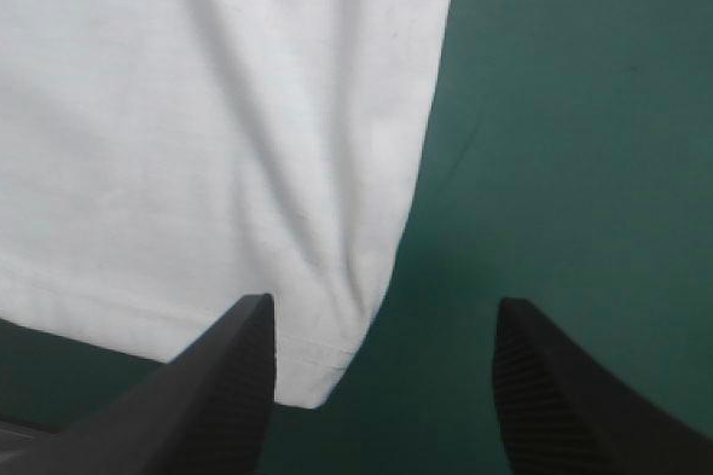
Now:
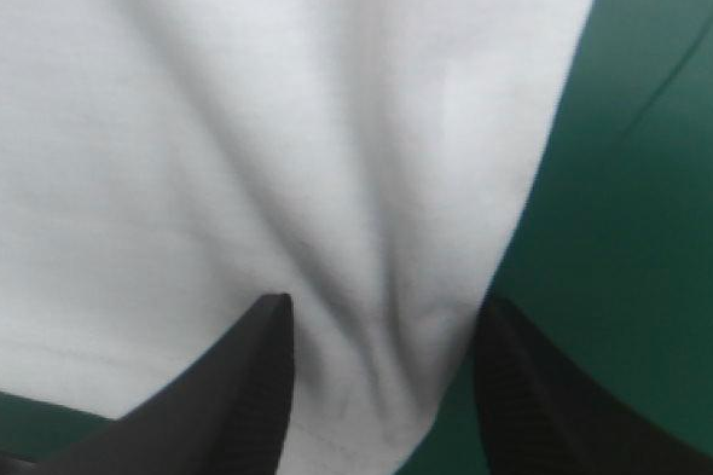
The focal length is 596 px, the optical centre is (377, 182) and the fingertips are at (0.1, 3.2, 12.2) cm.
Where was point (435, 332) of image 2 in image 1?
[370, 262]
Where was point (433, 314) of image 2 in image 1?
[370, 251]
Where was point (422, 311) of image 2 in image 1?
[364, 250]
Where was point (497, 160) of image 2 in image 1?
[399, 168]
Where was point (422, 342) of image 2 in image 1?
[363, 269]
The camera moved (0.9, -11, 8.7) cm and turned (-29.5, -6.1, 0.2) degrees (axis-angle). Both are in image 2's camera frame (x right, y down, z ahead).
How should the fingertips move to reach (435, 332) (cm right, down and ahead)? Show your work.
In image 1: (370, 262)
Lens distortion: small
Corrected for the turn = (370, 262) rotated by (29.5, 6.1, -0.2) degrees = (437, -58)
Shift in y = -58 − 332 = -390 px
Pixels from centre = -58 − 182 = -240 px
Depth = (focal length × move down − pixels from centre × move ahead) ÷ shift = (596 × (-11) − (-240) × 8.7) ÷ (-390) = (-6556 − (-2088)) ÷ (-390) = -4468 ÷ (-390) = 11.5 cm
Right of the camera = (x − centre x) × depth ÷ focal length = (435 − 377) × 11.5 ÷ 596 = 1.1 cm
Down from the camera = (y − centre y) × depth ÷ focal length = (332 − 182) × 11.5 ÷ 596 = 2.9 cm
From the fingertips = (right, down, depth) − fingertips = (1.1, 2.9, 11.5) − (0.1, 3.2, 12.2) = (1.0, -0.3, -0.7) cm
Between the fingers? yes
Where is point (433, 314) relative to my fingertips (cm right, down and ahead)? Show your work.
In image 1: (370, 251)
Lens distortion: small
Corrected for the turn = (370, 251) rotated by (29.5, 6.1, -0.2) degrees = (437, -71)
Shift in y = -71 − 314 = -385 px
Pixels from centre = -71 − 182 = -253 px
Depth = (focal length × move down − pixels from centre × move ahead) ÷ shift = (596 × (-11) − (-253) × 8.7) ÷ (-385) = (-6556 − (-2201.1)) ÷ (-385) = -4354.9 ÷ (-385) = 11.3 cm
Right of the camera = (x − centre x) × depth ÷ focal length = (433 − 377) × 11.3 ÷ 596 = 1.1 cm
Down from the camera = (y − centre y) × depth ÷ focal length = (314 − 182) × 11.3 ÷ 596 = 2.5 cm
From the fingertips = (right, down, depth) − fingertips = (1.1, 2.5, 11.3) − (0.1, 3.2, 12.2) = (1.0, -0.7, -0.9) cm
Between the fingers? maybe
